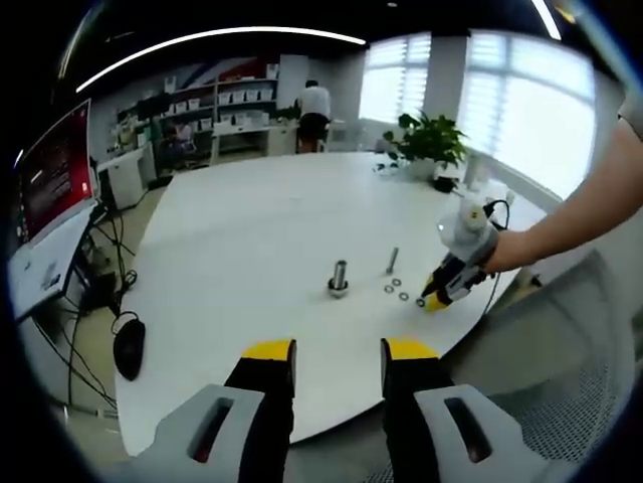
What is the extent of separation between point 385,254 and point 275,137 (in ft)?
8.874

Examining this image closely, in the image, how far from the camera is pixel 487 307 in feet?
1.118

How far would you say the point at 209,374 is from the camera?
214mm

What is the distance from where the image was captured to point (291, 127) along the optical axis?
100.95 inches

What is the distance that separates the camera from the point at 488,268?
241mm

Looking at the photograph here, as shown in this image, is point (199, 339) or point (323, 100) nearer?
point (199, 339)

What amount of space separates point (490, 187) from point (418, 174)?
749 millimetres

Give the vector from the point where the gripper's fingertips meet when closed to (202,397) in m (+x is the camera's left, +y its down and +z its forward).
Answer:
(0.044, 0.003, -0.075)

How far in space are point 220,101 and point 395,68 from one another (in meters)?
3.604

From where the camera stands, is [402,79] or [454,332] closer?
[454,332]

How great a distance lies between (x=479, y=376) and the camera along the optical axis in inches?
9.76

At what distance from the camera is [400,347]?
9.3 cm

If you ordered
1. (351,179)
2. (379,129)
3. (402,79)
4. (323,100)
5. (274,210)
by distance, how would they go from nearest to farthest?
(274,210) → (351,179) → (323,100) → (402,79) → (379,129)

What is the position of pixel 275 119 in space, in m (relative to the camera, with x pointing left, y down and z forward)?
(0.937, -1.998, 2.850)

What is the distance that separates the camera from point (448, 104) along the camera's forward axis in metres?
1.855

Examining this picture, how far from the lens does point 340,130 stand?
2501mm

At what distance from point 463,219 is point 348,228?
332mm

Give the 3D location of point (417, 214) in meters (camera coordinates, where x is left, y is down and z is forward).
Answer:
(-0.265, -0.100, 0.647)

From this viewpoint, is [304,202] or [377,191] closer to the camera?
[304,202]

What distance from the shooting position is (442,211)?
0.697 meters

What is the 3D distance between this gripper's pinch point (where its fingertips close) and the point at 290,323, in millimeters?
204

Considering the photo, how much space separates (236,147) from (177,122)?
5.426 ft

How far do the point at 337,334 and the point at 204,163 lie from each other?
13.923ft

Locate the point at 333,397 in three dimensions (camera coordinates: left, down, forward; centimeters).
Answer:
(0.3, 19.1, 21.9)

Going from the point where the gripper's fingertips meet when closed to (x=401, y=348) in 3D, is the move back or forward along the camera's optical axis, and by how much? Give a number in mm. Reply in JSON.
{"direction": "back", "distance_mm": 32}

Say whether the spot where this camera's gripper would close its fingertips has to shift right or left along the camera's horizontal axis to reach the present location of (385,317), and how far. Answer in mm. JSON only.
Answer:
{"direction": "right", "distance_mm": 85}

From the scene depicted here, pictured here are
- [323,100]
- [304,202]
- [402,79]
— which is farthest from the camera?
[402,79]
